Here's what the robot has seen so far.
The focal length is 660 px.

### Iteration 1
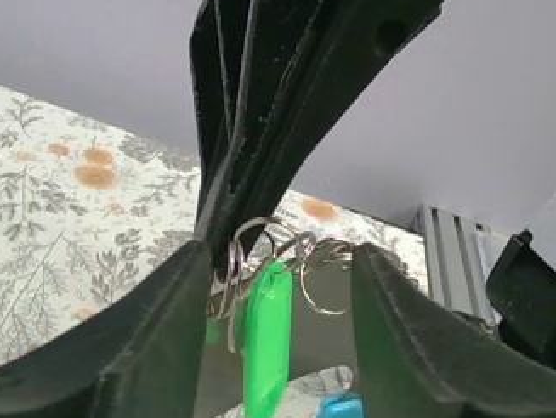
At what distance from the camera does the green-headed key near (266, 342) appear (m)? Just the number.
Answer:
0.177

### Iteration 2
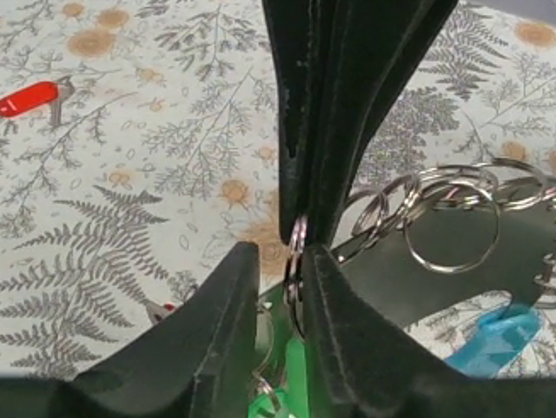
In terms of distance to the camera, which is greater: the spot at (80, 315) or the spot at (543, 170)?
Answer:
spot at (543, 170)
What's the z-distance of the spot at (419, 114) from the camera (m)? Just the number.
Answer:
0.531
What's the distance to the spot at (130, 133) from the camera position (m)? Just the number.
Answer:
0.496
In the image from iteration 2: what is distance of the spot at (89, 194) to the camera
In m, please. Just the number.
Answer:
0.454
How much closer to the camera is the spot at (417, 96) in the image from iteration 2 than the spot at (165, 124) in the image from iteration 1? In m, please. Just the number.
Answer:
0.264
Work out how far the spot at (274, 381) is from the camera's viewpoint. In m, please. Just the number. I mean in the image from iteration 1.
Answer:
0.179
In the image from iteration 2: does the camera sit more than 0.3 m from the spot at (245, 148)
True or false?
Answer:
true
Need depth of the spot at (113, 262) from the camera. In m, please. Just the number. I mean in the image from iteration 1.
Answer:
0.546
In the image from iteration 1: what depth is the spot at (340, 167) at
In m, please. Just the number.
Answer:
0.809
